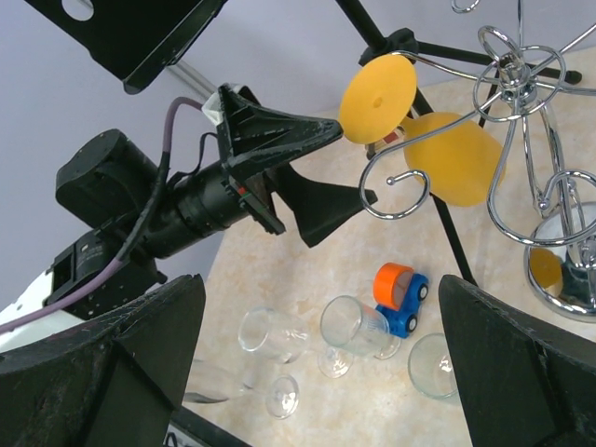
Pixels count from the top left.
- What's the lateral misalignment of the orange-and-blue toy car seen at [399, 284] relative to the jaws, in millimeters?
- 101mm to the right
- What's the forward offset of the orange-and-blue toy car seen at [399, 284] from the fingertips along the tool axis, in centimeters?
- 21.6cm
